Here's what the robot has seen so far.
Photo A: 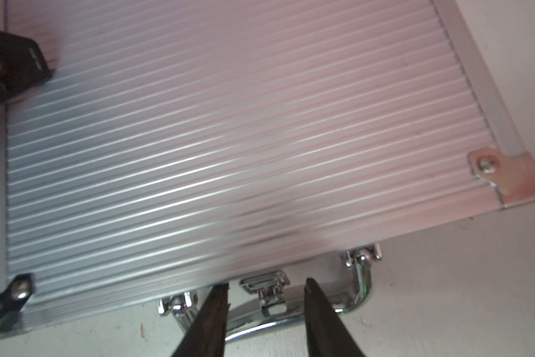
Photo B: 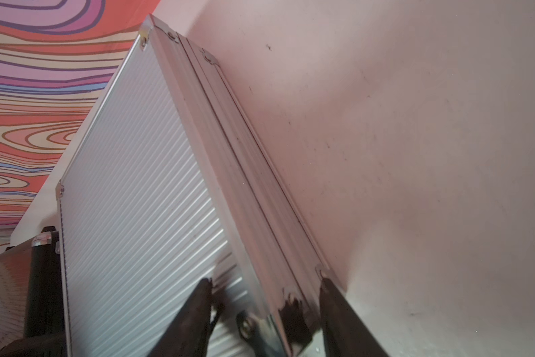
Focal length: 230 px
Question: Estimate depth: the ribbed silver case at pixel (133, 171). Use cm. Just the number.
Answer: 15.0

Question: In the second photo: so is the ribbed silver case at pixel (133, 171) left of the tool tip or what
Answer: yes

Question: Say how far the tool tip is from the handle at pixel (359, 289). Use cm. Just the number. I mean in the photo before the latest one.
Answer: 6.6

